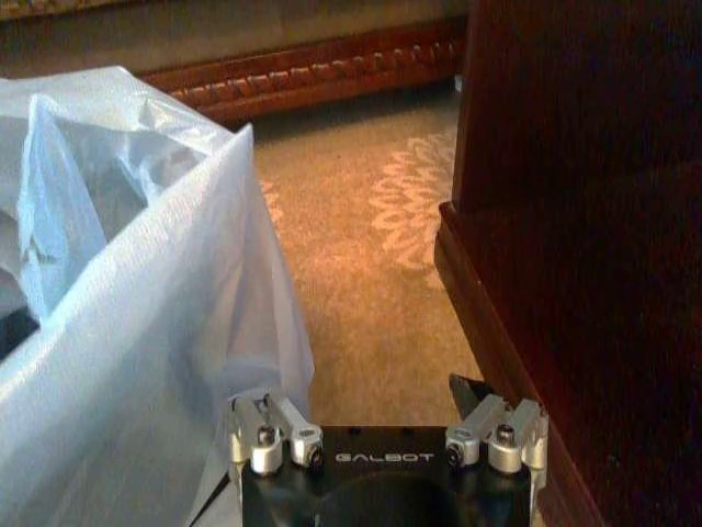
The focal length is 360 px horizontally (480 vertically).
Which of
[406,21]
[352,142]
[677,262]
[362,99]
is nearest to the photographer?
[677,262]

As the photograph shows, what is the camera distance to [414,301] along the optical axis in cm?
49.5

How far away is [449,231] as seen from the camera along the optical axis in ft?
1.519

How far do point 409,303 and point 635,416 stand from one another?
0.261 meters

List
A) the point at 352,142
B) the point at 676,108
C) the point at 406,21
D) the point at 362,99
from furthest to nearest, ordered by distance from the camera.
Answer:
the point at 362,99 > the point at 352,142 > the point at 406,21 > the point at 676,108

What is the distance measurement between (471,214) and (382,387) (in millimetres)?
201

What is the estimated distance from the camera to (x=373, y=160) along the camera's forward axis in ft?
2.372

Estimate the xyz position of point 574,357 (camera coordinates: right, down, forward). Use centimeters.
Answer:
(20.3, 5.9, 32.7)

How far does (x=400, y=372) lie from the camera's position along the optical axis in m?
0.429

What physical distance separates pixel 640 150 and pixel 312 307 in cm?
46.7

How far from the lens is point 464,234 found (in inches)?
17.32

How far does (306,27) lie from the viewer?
65.4 cm

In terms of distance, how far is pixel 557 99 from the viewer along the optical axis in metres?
0.410

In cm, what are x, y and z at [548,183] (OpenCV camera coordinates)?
(25.5, -8.6, 46.5)

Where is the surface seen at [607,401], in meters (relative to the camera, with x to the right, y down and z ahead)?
(0.213, 0.082, 0.299)

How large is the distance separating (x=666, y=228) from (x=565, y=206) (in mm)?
108

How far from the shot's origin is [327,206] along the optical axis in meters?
0.638

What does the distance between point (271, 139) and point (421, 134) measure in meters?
0.333

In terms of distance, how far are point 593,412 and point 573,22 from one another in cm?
29.5

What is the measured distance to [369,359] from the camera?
443mm

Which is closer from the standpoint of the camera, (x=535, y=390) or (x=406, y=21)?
(x=535, y=390)

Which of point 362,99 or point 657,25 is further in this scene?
point 362,99

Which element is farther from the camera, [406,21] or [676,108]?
[406,21]
